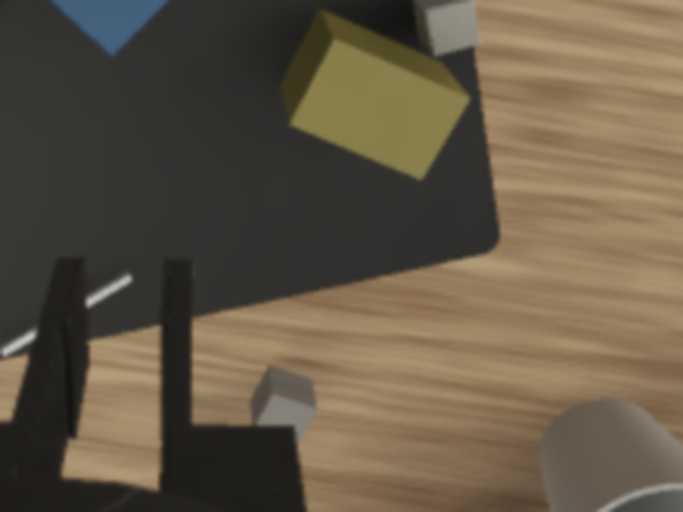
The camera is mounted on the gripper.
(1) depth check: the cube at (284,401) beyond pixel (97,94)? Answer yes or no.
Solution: Yes
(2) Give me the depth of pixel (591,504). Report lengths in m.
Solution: About 0.484 metres
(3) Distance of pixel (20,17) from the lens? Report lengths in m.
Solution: About 0.398 metres
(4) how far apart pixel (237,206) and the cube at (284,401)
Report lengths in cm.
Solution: About 10.4 centimetres
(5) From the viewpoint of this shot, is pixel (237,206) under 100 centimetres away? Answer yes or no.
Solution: Yes
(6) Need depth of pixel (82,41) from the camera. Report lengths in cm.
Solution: About 40.8 centimetres
